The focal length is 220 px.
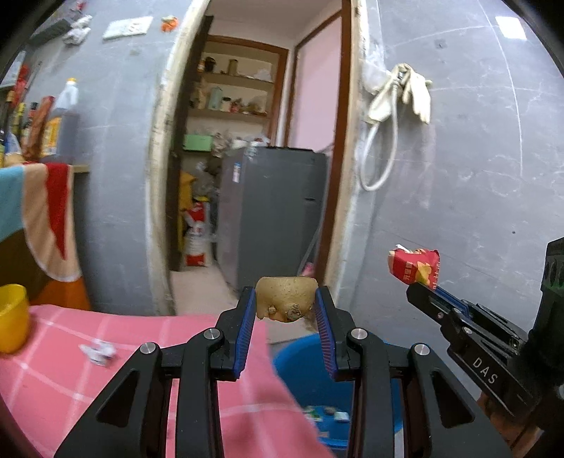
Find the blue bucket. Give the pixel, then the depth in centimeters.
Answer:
(306, 356), 40.3 centimeters

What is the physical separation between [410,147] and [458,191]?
0.852ft

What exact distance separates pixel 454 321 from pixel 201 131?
199.9 cm

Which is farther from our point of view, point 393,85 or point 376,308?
point 376,308

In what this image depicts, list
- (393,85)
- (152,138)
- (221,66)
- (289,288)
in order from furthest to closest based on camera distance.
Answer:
(221,66) > (393,85) > (152,138) > (289,288)

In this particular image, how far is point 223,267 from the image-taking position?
1381 mm

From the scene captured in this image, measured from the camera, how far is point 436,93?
0.494 meters

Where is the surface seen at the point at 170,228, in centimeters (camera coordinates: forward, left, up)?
(134.2, 77.0, 6.0)

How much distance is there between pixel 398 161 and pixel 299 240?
70.4 cm

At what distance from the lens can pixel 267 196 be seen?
1082 millimetres

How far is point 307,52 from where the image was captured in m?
1.345

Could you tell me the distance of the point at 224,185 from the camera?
130.3 centimetres

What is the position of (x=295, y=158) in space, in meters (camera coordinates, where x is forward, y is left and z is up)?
(1.091, -0.065, 0.416)

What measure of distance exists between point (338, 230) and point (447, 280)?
0.486 meters

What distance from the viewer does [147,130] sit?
0.480m

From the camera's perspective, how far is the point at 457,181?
50.5 cm

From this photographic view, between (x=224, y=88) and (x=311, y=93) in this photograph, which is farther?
(x=224, y=88)

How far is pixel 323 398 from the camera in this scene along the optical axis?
0.451m

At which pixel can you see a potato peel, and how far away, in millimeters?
(284, 298), 114 millimeters
